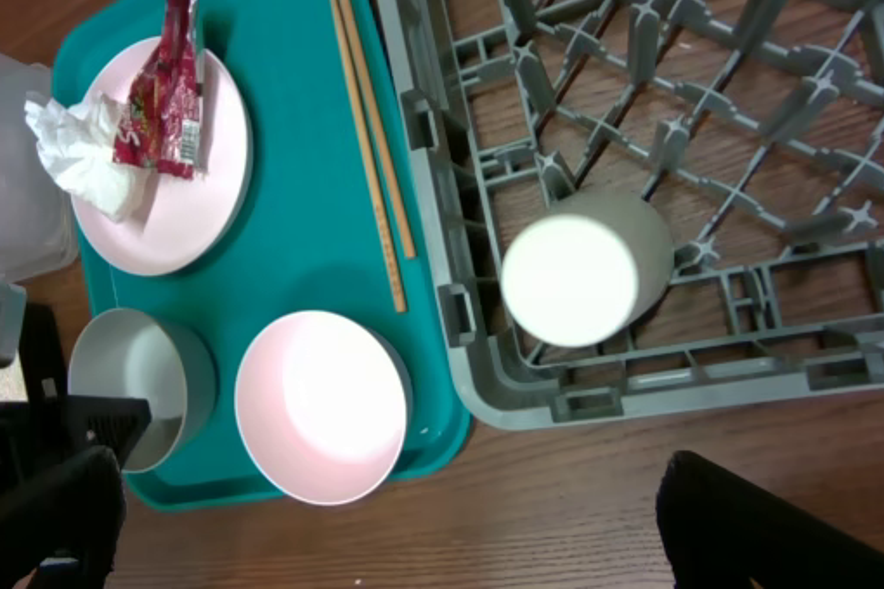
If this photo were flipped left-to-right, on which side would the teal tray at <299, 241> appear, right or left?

Right

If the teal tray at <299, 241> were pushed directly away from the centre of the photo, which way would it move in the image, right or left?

Left

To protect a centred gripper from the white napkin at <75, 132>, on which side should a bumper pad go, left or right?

Left

